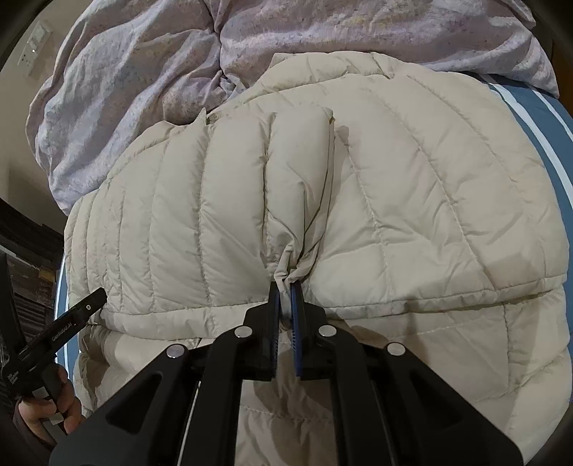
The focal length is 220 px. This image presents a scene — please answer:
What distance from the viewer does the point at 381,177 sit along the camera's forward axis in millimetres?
112

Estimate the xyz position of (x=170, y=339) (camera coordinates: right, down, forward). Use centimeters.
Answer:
(-7.9, 7.5, 12.4)

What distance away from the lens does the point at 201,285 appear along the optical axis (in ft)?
0.399

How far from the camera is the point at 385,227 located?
105 millimetres

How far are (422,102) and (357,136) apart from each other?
0.204 ft

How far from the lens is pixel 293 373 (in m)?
0.091

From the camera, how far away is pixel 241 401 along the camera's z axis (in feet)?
0.297

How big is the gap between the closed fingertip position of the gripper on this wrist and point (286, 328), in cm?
2.6

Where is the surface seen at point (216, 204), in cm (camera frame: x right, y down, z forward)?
(-4.2, -1.7, 13.0)

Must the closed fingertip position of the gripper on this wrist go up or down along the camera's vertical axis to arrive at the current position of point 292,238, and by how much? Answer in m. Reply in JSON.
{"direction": "up", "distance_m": 0.033}

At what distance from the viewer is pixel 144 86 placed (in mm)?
230

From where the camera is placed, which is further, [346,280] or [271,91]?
[271,91]

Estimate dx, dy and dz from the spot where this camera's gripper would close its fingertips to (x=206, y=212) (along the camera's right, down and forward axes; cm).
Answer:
(-5.0, -4.8, 0.2)

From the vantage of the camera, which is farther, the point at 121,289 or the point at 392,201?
the point at 121,289

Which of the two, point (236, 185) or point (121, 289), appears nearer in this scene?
point (236, 185)

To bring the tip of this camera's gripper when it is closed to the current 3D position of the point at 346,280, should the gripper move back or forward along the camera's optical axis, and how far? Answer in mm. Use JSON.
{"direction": "back", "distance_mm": 23}

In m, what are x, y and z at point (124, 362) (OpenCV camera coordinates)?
(-0.135, 0.110, 0.123)

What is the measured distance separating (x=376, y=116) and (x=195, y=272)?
0.158m

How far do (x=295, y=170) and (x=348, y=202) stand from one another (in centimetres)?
3.5

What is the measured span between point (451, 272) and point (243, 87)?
307 mm

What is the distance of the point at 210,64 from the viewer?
234mm

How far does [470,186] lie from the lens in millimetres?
84

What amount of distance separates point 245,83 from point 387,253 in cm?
27.9

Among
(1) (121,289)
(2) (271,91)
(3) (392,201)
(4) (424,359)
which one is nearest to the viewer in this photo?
(4) (424,359)

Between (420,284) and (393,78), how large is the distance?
0.578 ft

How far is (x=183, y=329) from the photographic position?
122 millimetres

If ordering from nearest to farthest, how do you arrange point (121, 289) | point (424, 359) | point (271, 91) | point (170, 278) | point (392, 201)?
point (424, 359)
point (392, 201)
point (170, 278)
point (121, 289)
point (271, 91)
